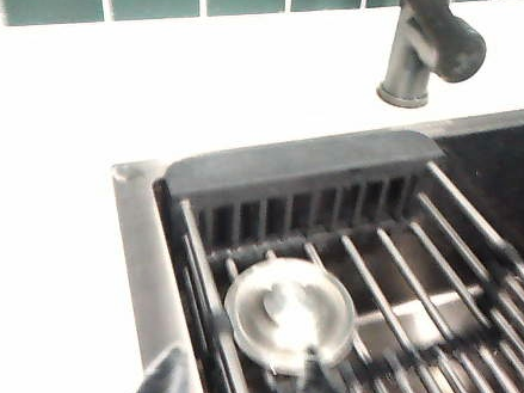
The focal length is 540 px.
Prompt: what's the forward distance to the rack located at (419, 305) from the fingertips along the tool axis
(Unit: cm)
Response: 23.0 cm along the approach axis.

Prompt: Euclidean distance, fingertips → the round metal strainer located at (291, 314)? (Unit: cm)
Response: Close to 26.2 cm.

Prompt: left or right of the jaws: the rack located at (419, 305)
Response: Should be right.

